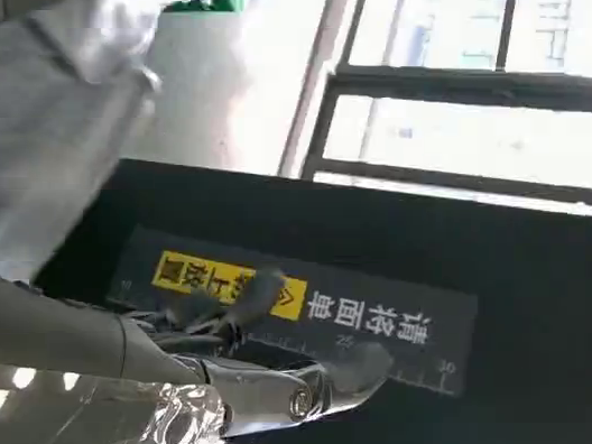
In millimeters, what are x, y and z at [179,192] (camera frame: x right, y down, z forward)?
(-74, -19, 305)

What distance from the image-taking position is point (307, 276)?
259 millimetres

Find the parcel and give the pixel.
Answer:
[55,102]

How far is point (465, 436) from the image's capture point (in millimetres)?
214

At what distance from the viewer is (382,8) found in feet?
7.731

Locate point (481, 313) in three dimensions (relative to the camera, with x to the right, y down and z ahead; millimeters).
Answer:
(86, 43, 230)

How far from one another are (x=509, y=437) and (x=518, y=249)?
0.085 meters

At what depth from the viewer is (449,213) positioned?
0.253 meters

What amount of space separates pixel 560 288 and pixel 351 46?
227.1cm

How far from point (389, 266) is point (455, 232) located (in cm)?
3.7

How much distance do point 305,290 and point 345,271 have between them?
0.077 feet

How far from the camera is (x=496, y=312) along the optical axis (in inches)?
8.99

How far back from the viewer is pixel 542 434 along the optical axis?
0.680 feet

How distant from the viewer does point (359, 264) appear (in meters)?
0.254

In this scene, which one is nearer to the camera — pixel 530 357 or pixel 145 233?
pixel 530 357

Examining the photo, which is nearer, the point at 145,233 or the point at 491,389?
the point at 491,389

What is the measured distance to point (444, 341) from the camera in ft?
0.753
